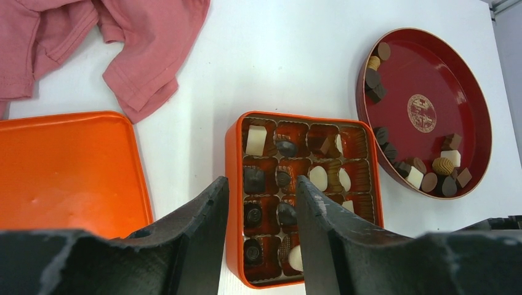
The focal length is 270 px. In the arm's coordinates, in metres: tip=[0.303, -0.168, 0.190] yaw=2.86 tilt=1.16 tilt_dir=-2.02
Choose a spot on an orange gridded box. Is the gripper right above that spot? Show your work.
Orange gridded box: at (274, 236)
Spot straight below the gripper: (208, 198)
Error right in the image: about 0.073 m
Error up in the image: about -0.042 m
Image right, in the arm's axes = (cos(yaw), sin(yaw)) = (cos(2.86), sin(2.86)) = (-0.961, 0.278)
Image up, in the arm's axes = (-sin(yaw), cos(yaw)) = (-0.278, -0.961)
Move = error right * image right + error up * image up = 0.073 * (-0.961, 0.278) + (-0.042) * (-0.278, -0.961) = (-0.058, 0.061) m
Target = tip + move = (0.303, -0.168) + (-0.058, 0.061) = (0.245, -0.107) m
Distance to move = sqrt((-0.058)^2 + 0.061^2) = 0.084 m
Lined up (within 0.02 m)? 0.084 >= 0.02, so no
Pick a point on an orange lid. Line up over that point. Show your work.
Orange lid: at (73, 187)
Spot straight below the gripper: (208, 198)
Error right in the image: about -0.134 m
Error up in the image: about 0.009 m
Image right, in the arm's axes = (cos(yaw), sin(yaw)) = (cos(2.86), sin(2.86)) = (-0.961, 0.278)
Image up, in the arm's axes = (-sin(yaw), cos(yaw)) = (-0.278, -0.961)
Move = error right * image right + error up * image up = -0.134 * (-0.961, 0.278) + 0.009 * (-0.278, -0.961) = (0.126, -0.046) m
Target = tip + move = (0.303, -0.168) + (0.126, -0.046) = (0.429, -0.214) m
Distance to move = sqrt(0.126^2 + (-0.046)^2) = 0.134 m
Lined up already (within 0.02 m)? 0.134 >= 0.02, so no
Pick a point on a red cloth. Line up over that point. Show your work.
Red cloth: at (46, 27)
Spot straight below the gripper: (208, 198)
Error right in the image: about -0.178 m
Error up in the image: about 0.172 m
Image right, in the arm's axes = (cos(yaw), sin(yaw)) = (cos(2.86), sin(2.86)) = (-0.961, 0.278)
Image up, in the arm's axes = (-sin(yaw), cos(yaw)) = (-0.278, -0.961)
Move = error right * image right + error up * image up = -0.178 * (-0.961, 0.278) + 0.172 * (-0.278, -0.961) = (0.123, -0.215) m
Target = tip + move = (0.303, -0.168) + (0.123, -0.215) = (0.426, -0.383) m
Distance to move = sqrt(0.123^2 + (-0.215)^2) = 0.248 m
Lined up already (within 0.02 m)? 0.248 >= 0.02, so no
